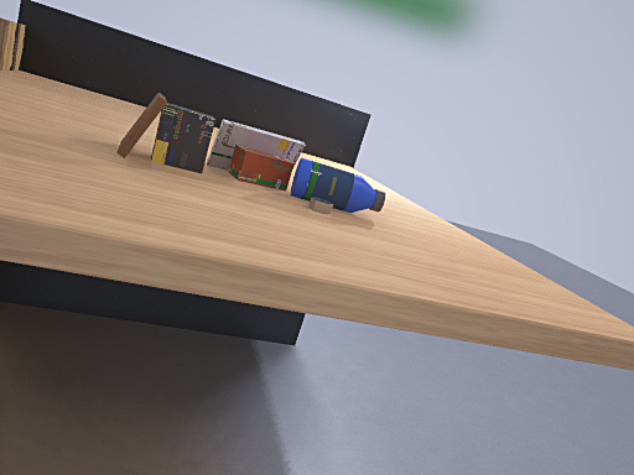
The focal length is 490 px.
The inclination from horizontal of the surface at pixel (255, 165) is 90°.
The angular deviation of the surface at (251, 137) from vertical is 19°.
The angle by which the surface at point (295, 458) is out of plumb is 90°.
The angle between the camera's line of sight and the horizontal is 13°.
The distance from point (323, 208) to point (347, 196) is 52mm.
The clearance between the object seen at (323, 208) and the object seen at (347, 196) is 12mm.
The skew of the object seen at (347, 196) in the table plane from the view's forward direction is 80°.
